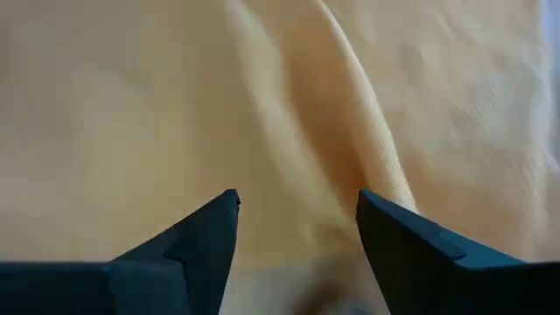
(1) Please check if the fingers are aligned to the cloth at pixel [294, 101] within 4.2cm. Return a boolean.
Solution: true
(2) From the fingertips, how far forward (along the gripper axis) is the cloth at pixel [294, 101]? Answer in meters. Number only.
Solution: 0.132
